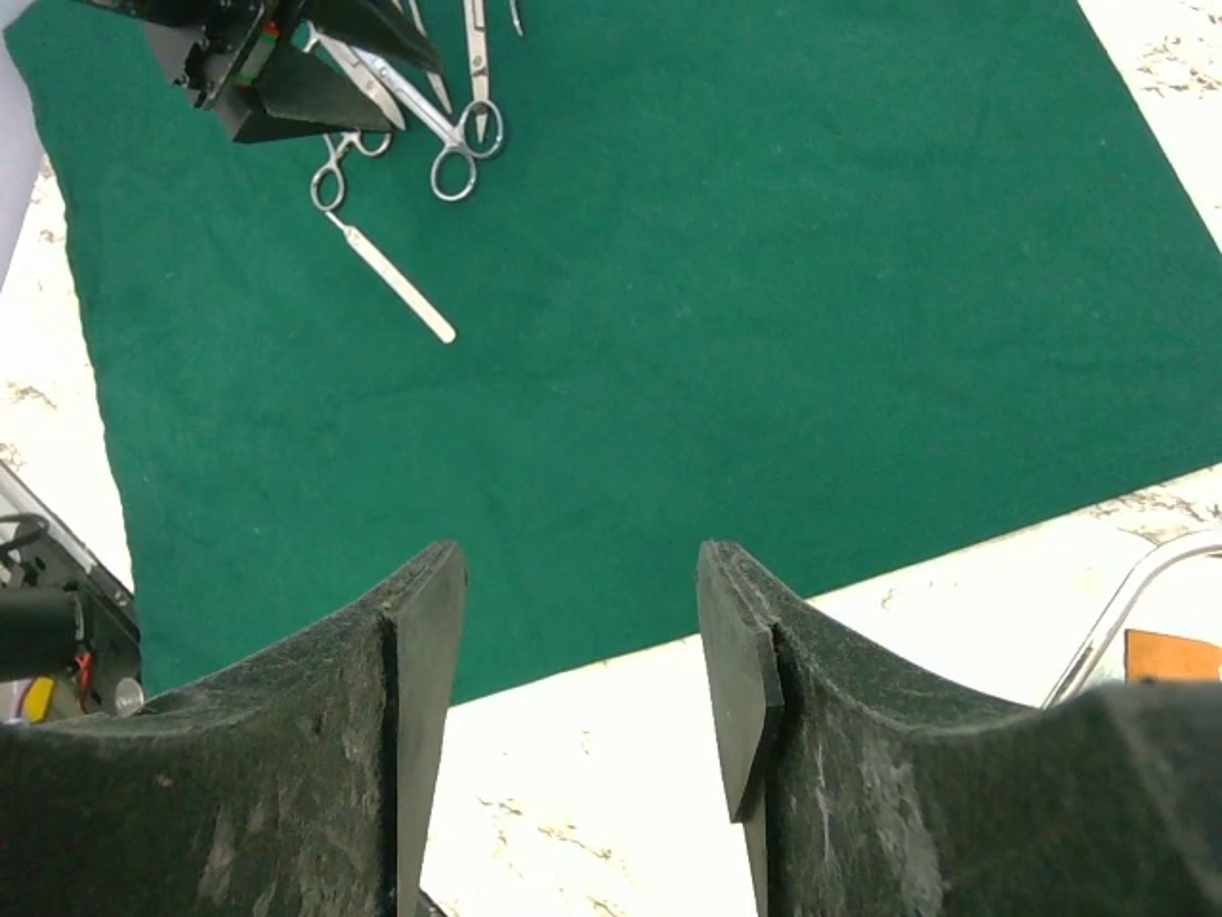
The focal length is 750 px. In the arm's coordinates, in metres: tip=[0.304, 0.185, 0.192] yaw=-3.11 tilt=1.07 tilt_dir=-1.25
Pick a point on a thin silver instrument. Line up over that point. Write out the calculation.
Thin silver instrument: at (451, 134)
Spot straight below the gripper: (791, 551)
Error right in the picture ≈ -0.167 m
Error up in the picture ≈ 0.218 m
Picture right, in the arm's axes = (cos(yaw), sin(yaw)) = (cos(-3.11), sin(-3.11)) = (-1.000, -0.032)
Picture up, in the arm's axes = (-sin(yaw), cos(yaw)) = (0.032, -1.000)
Move = error right × picture right + error up × picture up = -0.167 × (-1.000, -0.032) + 0.218 × (0.032, -1.000) = (0.174, -0.213) m
Target = tip + move = (0.304, 0.185) + (0.174, -0.213) = (0.478, -0.028) m
Length of the move = √(0.174² + (-0.213)²) = 0.275 m
Lined up before the move (within 0.02 m)? 0.275 ≥ 0.02, so no
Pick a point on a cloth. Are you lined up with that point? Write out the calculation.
Cloth: at (833, 285)
Spot straight below the gripper: (791, 551)
Error right in the picture ≈ 0.022 m
Error up in the picture ≈ 0.105 m
Picture right, in the arm's axes = (cos(yaw), sin(yaw)) = (cos(-3.11), sin(-3.11)) = (-1.000, -0.032)
Picture up, in the arm's axes = (-sin(yaw), cos(yaw)) = (0.032, -1.000)
Move = error right × picture right + error up × picture up = 0.022 × (-1.000, -0.032) + 0.105 × (0.032, -1.000) = (-0.019, -0.106) m
Target = tip + move = (0.304, 0.185) + (-0.019, -0.106) = (0.285, 0.079) m
Length of the move = √((-0.019)² + (-0.106)²) = 0.108 m
Lined up (within 0.02 m)? 0.108 ≥ 0.02, so no
